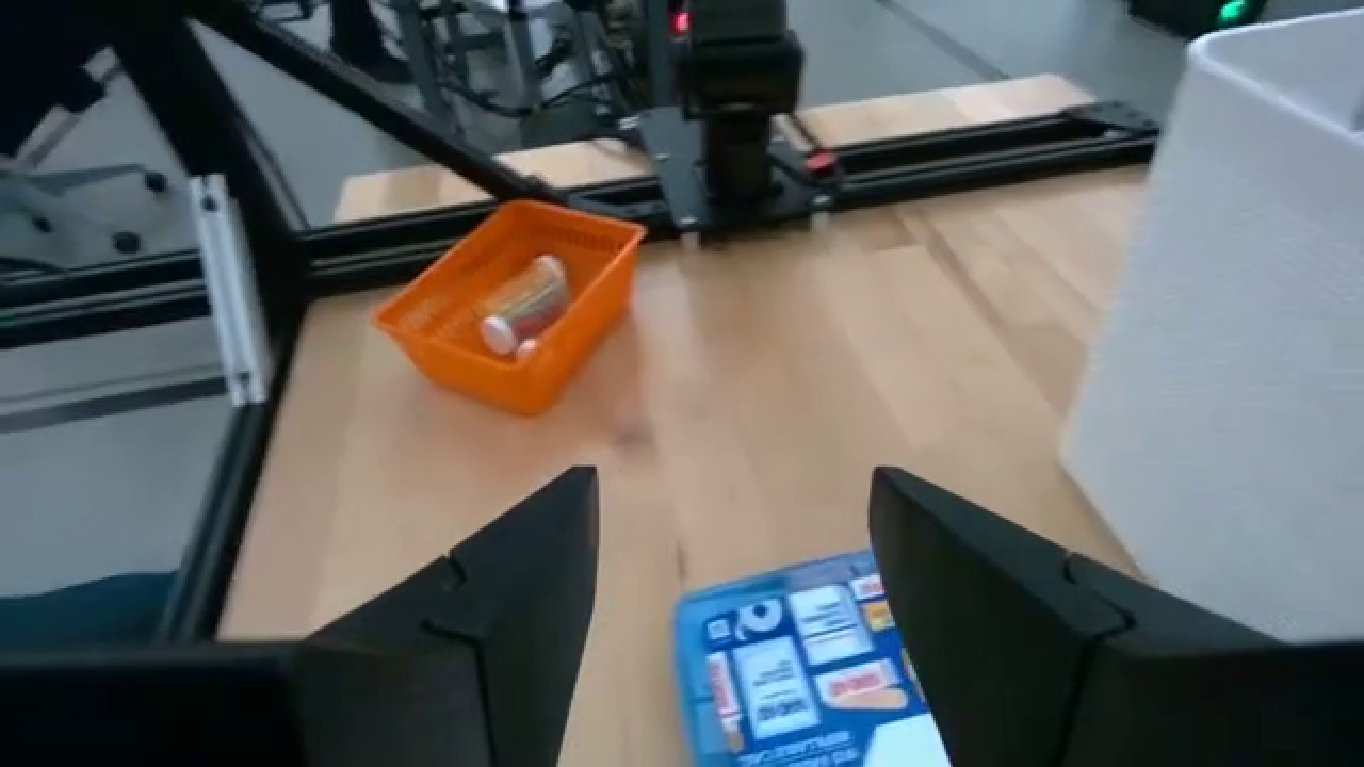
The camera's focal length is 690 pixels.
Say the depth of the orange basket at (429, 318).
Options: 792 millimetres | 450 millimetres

450 millimetres

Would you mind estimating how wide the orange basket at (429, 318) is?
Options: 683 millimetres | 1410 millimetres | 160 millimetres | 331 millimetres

160 millimetres

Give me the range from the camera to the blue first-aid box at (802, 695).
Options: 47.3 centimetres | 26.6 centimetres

26.6 centimetres

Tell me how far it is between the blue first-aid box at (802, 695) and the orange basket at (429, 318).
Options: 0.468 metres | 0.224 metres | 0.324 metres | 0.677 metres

0.324 metres

